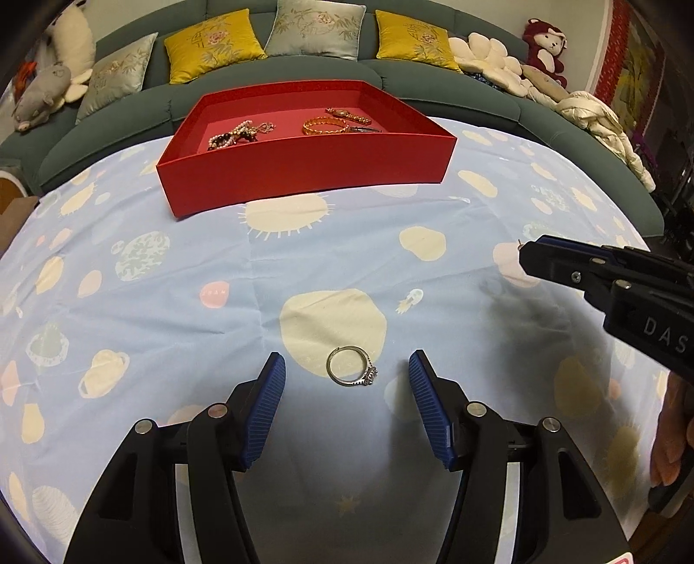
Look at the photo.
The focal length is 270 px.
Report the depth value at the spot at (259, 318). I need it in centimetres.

14 cm.

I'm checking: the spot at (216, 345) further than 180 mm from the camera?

Nope.

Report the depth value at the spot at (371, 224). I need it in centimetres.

18 cm.

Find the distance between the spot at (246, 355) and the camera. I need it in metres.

0.12 m.

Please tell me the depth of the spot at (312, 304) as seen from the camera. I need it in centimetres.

14 cm.

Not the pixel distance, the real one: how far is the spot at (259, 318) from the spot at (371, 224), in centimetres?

10 cm.

